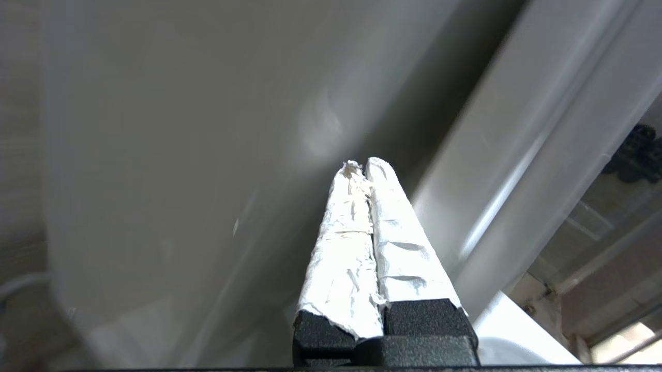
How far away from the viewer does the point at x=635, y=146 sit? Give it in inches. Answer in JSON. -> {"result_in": 44.1}
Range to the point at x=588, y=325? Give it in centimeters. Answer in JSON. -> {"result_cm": 101.3}
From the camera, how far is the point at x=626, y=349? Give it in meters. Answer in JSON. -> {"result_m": 0.893}
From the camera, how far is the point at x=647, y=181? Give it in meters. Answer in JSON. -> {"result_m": 1.134}
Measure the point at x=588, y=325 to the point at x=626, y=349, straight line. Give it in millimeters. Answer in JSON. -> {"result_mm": 121}
